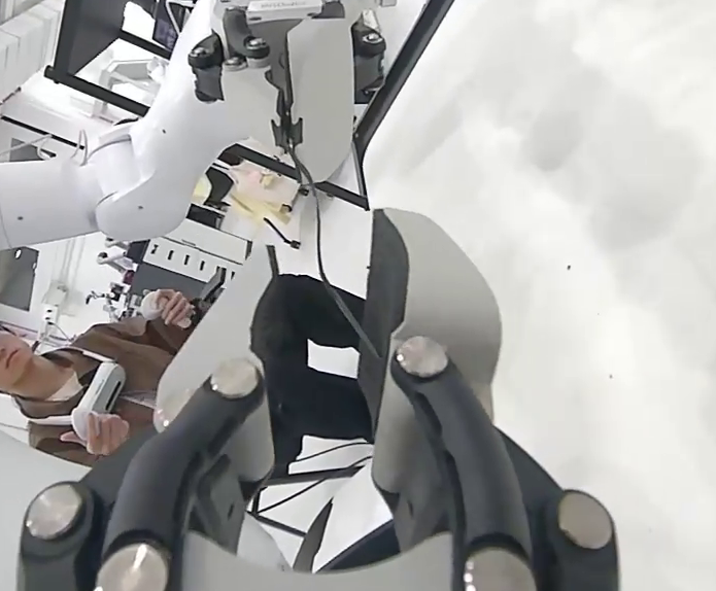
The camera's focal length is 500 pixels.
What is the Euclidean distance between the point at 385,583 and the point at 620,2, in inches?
Roughly 12.8 in
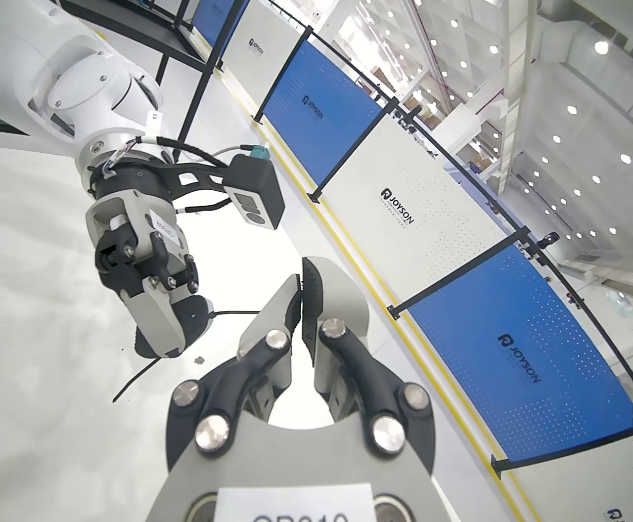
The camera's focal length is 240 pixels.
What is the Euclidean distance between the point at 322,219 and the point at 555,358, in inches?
Roughly 65.3 in
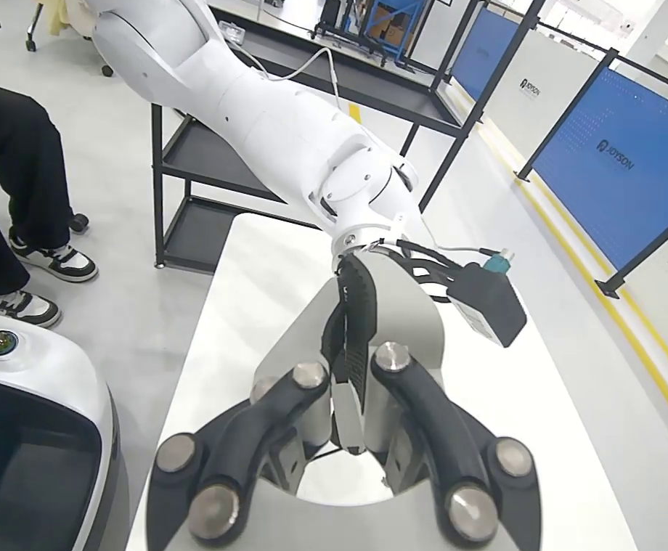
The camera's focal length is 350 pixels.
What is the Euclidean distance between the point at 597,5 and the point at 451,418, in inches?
Roughly 185.2 in
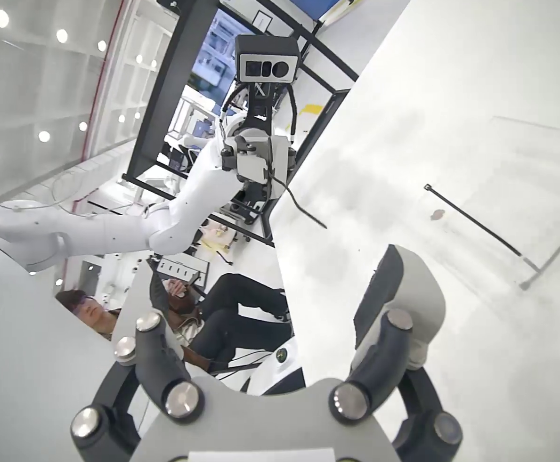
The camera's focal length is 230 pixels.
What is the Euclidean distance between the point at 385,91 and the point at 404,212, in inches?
Roughly 10.1 in
